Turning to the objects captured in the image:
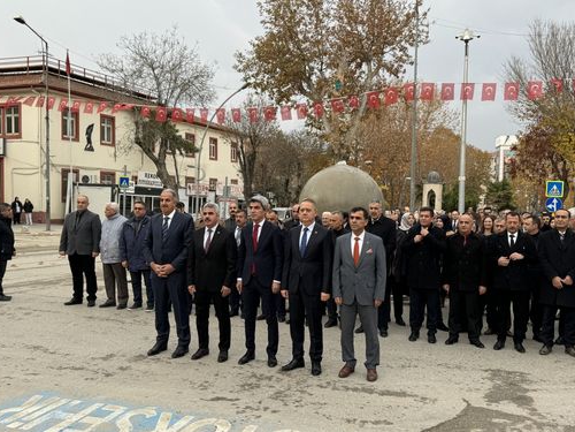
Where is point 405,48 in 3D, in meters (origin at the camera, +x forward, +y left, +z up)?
(26.96, -5.79, 8.19)

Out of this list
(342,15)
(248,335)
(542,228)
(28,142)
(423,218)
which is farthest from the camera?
(28,142)

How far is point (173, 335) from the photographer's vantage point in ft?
26.2

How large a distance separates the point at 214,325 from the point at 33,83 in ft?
101

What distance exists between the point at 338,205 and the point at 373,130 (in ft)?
94.1

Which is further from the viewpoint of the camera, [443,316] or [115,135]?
[115,135]

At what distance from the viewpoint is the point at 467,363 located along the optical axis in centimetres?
680

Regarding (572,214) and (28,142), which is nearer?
(572,214)

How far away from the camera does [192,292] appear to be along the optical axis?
262 inches

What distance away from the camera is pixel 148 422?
471cm

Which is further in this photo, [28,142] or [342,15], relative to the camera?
[28,142]

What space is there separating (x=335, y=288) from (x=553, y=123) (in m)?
19.3

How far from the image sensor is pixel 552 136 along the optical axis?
2444 cm

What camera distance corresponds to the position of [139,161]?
42.4 m

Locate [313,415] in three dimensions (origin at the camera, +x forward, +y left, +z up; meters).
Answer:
(4.94, -0.23, -1.78)

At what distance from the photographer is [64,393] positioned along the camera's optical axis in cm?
544

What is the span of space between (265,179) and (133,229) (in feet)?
127

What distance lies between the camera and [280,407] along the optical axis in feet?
16.8

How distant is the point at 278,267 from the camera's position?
6.43 m

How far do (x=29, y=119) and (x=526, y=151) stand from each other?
30709mm

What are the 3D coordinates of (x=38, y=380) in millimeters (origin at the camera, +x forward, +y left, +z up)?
(5829, 2605, -1722)

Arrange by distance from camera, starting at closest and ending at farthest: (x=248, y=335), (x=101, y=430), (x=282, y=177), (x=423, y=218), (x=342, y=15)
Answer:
(x=101, y=430) → (x=248, y=335) → (x=423, y=218) → (x=342, y=15) → (x=282, y=177)

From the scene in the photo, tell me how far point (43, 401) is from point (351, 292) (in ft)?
10.7
